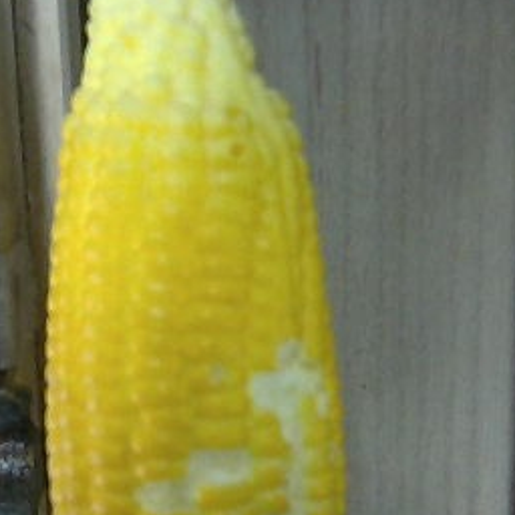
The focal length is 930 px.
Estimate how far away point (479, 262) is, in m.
0.230
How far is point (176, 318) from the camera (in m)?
0.126
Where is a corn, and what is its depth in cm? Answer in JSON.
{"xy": [194, 383], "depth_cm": 12.6}
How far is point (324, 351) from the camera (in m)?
0.135
